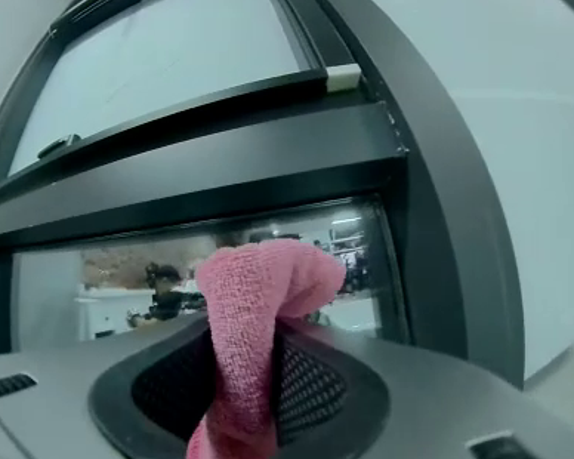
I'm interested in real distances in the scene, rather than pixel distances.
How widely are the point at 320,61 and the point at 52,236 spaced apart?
416 millimetres

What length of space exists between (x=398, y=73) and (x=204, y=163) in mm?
198

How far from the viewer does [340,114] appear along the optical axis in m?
0.18

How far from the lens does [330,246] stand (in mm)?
247

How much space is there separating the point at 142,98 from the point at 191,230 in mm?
290

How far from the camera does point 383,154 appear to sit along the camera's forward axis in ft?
0.56

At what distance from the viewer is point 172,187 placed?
0.18m

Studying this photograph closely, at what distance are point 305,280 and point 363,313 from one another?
0.17m

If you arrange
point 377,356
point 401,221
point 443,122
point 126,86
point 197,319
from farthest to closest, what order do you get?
point 126,86, point 401,221, point 443,122, point 197,319, point 377,356

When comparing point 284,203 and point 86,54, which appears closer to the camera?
point 284,203

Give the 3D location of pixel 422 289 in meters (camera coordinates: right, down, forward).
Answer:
(0.121, 0.054, 0.189)

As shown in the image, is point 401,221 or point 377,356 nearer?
point 377,356

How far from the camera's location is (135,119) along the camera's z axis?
0.19 metres

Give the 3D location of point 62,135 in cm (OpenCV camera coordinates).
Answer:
(-49.1, -19.9, 31.8)

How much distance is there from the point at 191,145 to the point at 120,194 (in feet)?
0.29

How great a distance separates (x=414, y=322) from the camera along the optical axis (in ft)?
0.68

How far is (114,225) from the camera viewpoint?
0.22 metres

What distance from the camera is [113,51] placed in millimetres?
371

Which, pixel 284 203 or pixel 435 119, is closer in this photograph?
pixel 435 119

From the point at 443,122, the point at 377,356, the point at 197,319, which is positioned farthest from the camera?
the point at 443,122

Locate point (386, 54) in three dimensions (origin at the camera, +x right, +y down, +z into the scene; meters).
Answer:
(0.106, -0.168, 0.178)

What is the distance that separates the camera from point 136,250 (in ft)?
0.84

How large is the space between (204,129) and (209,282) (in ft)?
0.56
